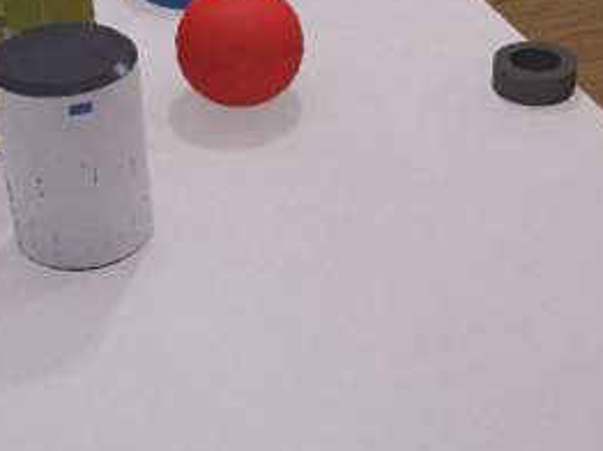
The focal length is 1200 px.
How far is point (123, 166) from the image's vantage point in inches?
23.25

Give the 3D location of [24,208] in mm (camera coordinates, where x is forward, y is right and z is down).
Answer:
(599, -139, -9)

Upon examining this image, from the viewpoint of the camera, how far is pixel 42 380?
552mm

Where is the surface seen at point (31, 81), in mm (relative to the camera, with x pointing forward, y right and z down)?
(555, -127, -67)

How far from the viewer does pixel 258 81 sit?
2.335 ft

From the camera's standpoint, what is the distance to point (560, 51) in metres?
0.762

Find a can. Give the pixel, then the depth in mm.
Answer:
(72,143), 568 mm

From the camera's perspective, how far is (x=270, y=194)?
0.671 meters

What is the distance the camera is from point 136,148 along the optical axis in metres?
0.596

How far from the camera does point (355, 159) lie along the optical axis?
0.699 metres

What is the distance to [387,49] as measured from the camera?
0.809 metres
